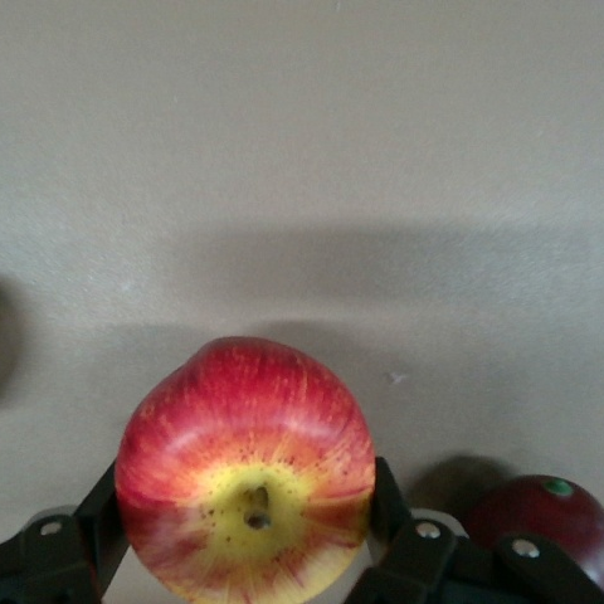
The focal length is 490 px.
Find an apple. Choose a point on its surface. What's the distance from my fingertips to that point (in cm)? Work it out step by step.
Where the fingertips would meet: at (251, 491), depth ≈ 16.4 cm
Apple: at (246, 462), depth ≈ 11.9 cm
Forward = object depth − fingertip depth = 11.9 − 16.4 = -4.5 cm
Right of the fingertips ≈ 0.1 cm
Down from the fingertips ≈ -2.4 cm
Total distance = √(forward² + right² + down²) = √((-4.5)² + 0.1² + (-2.4)²) = 5.1 cm
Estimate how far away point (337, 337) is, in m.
0.196
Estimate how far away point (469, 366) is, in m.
0.201
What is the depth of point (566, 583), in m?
0.092
